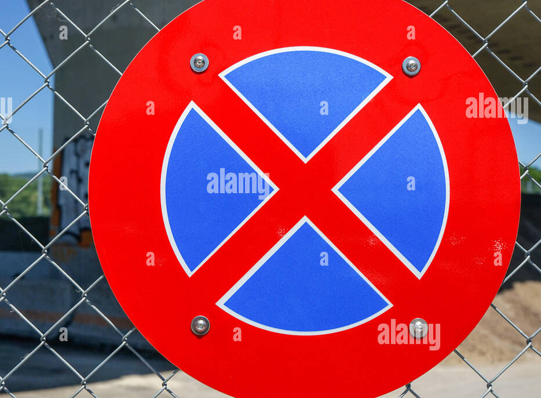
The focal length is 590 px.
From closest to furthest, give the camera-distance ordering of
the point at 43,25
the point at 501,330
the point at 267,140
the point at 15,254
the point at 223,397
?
the point at 267,140 < the point at 43,25 < the point at 223,397 < the point at 501,330 < the point at 15,254

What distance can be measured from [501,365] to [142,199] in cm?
676

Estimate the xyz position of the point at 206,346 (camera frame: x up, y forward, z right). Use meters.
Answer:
(-0.31, 1.23, -0.14)

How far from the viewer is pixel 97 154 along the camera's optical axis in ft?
4.02

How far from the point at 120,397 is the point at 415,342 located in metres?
4.93

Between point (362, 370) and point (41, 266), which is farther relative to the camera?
point (41, 266)

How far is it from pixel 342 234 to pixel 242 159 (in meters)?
0.26

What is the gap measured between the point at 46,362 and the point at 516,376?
213 inches

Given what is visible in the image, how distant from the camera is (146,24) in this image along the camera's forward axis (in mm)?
5911

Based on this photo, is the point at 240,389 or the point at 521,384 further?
the point at 521,384

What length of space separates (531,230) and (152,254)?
40.8ft

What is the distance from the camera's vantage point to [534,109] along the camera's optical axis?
13.2 m

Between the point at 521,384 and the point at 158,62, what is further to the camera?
the point at 521,384

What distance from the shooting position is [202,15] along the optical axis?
1266 mm

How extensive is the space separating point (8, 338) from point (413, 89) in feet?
28.2

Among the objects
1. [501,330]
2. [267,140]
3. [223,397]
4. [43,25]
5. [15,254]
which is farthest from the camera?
[15,254]

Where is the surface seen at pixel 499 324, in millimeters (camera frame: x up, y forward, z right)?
(-1685, 8079, 3072)

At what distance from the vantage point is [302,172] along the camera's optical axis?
1.22 m

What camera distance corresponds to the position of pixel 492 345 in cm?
737

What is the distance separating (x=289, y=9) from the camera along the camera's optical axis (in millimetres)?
1258

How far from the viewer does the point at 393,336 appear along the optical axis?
4.11 ft

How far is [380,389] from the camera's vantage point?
1258mm

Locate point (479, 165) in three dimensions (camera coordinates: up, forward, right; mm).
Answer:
(70, 1274, 441)
